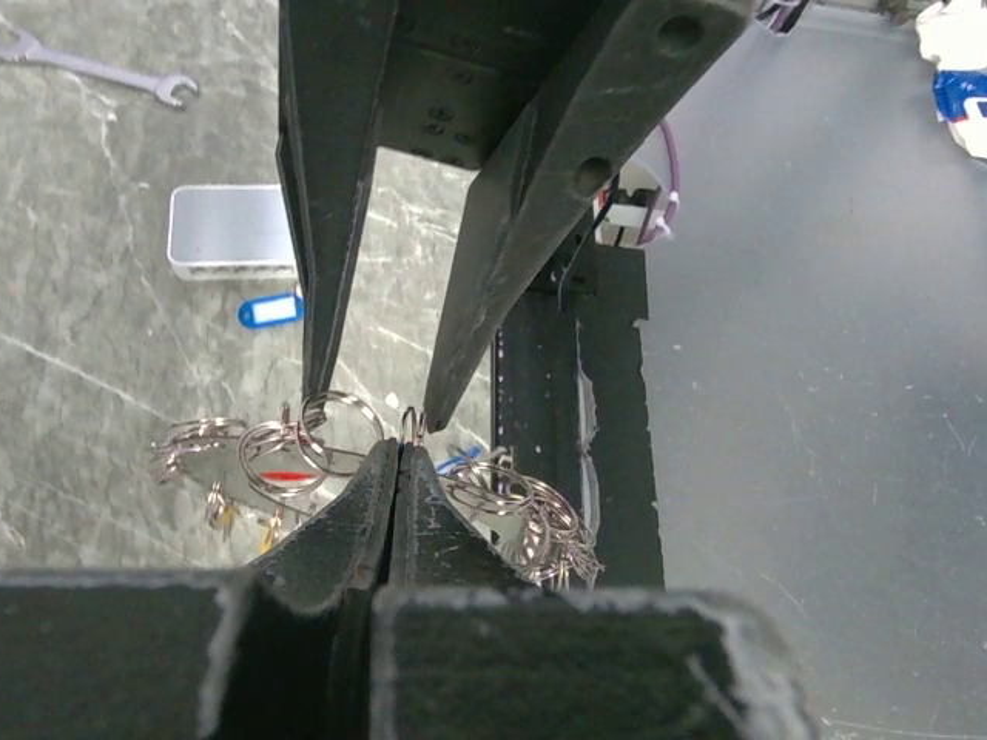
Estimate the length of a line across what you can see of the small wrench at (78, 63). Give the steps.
True size ≈ 15.2 cm
Opposite edges: (4, 43), (177, 90)
Size in the image = sqrt((177 - 4)^2 + (90 - 43)^2) = 179 px
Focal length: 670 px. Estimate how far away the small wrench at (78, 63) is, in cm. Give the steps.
Depth = focal length * true size / size in the image = 670 * 15.2 / 179 = 56.9 cm
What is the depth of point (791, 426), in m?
0.515
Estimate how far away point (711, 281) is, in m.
0.556
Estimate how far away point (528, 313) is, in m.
0.521
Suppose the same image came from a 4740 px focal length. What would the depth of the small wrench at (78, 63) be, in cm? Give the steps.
Depth = focal length * true size / size in the image = 4740 * 15.2 / 179 = 402.5 cm
